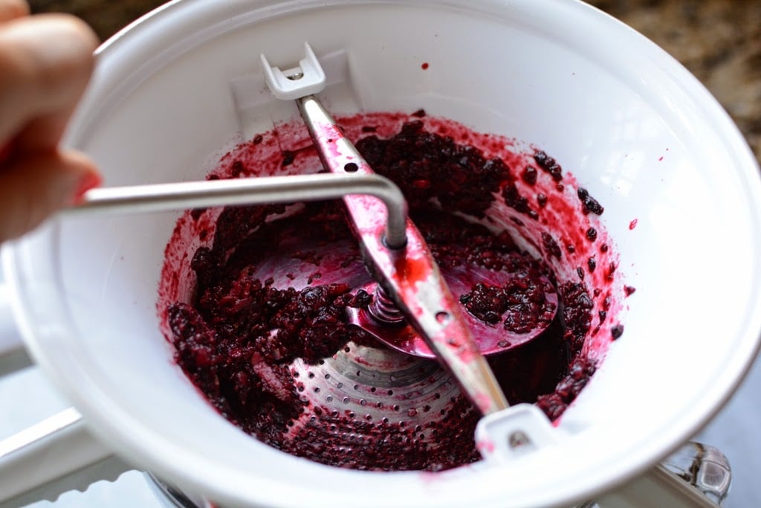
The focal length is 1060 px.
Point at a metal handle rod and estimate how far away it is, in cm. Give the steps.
Position in the image: (248, 194)
Edge pixels: (62, 213), (403, 197)
Size in the image = sqrt((403 - 62)^2 + (213 - 197)^2) = 341 px
Physical size: about 9.2 cm
Depth = focal length * physical size / size in the image = 1060 * 9.2 / 341 = 28.6 cm
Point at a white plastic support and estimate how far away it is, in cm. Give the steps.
Position in the image: (514, 433)
Edge pixels: (475, 441), (551, 425)
Size in the image = sqrt((551 - 475)^2 + (441 - 425)^2) = 78 px
Physical size: about 2.2 cm
Depth = focal length * physical size / size in the image = 1060 * 2.2 / 78 = 29.9 cm
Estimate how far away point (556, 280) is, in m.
0.415
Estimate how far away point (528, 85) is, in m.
0.389
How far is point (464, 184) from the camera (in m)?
0.430
